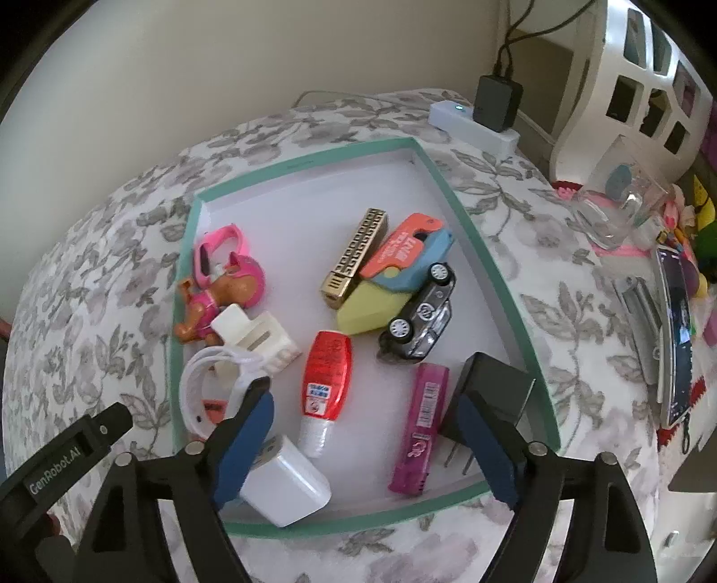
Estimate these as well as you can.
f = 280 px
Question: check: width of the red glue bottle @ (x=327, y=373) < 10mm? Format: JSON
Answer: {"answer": false}

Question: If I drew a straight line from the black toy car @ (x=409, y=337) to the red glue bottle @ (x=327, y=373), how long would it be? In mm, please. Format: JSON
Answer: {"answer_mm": 50}

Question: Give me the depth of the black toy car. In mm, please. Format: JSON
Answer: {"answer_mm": 145}

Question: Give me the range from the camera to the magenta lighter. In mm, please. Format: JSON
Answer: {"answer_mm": 155}

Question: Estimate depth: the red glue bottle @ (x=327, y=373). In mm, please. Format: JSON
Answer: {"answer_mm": 152}

